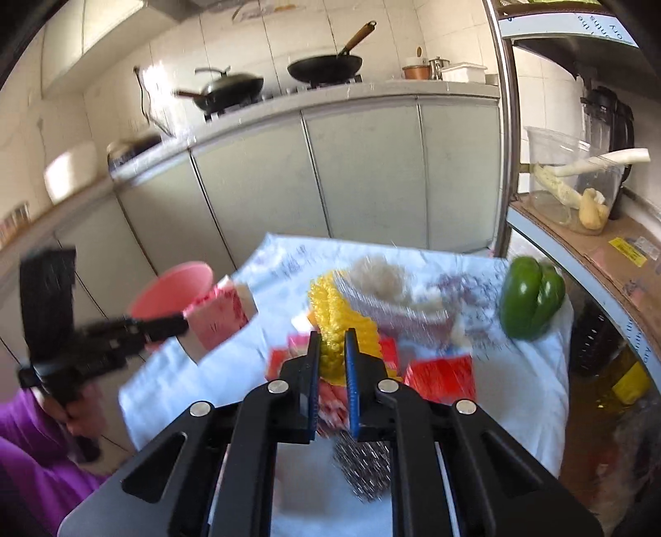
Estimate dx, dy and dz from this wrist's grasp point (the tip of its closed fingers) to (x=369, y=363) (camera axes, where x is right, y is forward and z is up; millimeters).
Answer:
(14, -36, 1)

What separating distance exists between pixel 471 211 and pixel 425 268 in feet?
2.630

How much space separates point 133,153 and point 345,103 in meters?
0.859

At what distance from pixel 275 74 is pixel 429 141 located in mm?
861

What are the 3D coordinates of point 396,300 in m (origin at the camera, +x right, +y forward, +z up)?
(0.064, 0.240, -0.027)

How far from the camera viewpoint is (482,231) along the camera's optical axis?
3.327 feet

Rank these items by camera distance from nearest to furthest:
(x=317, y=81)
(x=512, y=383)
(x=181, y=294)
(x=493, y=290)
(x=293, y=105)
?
(x=512, y=383) → (x=493, y=290) → (x=181, y=294) → (x=293, y=105) → (x=317, y=81)

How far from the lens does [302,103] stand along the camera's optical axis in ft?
2.137

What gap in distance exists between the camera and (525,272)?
20.1 centimetres

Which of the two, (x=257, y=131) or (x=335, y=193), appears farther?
(x=335, y=193)

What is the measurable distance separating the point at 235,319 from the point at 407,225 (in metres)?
0.853

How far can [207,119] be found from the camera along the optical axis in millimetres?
820

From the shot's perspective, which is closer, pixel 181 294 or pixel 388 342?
pixel 388 342

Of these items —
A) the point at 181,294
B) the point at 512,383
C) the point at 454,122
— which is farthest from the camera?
the point at 454,122

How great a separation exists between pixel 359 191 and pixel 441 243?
0.442 meters

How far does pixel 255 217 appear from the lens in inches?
33.95

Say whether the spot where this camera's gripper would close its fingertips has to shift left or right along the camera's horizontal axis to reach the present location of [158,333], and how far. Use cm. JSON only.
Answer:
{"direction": "left", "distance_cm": 14.4}

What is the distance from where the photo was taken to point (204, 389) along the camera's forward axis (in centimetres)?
25.8

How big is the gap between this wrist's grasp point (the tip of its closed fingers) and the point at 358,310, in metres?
0.122

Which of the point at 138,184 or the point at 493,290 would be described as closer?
the point at 493,290

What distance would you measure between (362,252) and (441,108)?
697 mm

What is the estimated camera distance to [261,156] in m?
0.745

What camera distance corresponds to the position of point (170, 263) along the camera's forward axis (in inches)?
35.95

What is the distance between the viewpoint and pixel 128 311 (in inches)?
27.53

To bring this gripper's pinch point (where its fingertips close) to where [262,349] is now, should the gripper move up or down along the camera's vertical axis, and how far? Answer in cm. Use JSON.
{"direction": "down", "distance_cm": 6.0}

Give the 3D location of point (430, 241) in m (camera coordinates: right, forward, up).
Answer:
(0.422, 1.014, 0.129)

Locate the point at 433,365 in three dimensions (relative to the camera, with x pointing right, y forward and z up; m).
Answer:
(0.082, 0.181, -0.074)
